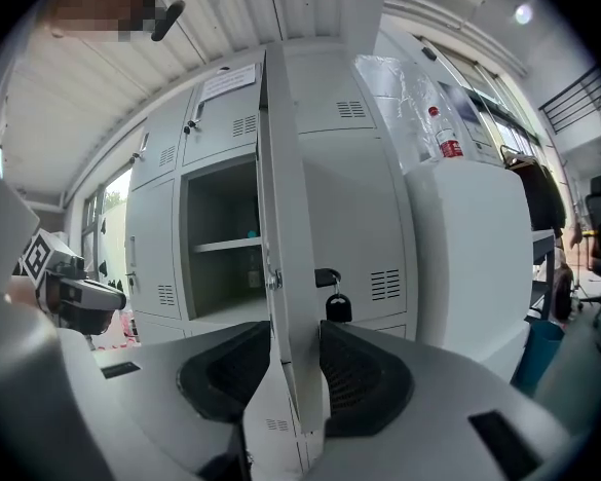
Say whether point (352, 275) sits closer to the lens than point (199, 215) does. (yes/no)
Yes
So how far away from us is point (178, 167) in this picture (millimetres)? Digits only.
373
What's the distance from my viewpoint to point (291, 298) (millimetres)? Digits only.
99
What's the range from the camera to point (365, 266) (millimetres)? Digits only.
309
